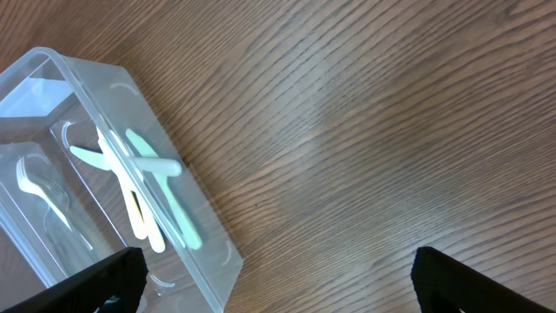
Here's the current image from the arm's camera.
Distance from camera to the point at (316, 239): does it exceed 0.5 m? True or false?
false
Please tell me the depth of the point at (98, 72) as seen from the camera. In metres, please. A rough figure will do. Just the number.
0.29
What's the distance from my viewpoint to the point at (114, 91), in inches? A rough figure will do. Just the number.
12
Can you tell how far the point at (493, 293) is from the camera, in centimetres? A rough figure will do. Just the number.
6
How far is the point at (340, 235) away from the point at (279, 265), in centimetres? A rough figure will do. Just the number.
9
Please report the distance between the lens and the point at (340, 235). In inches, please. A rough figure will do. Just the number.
13
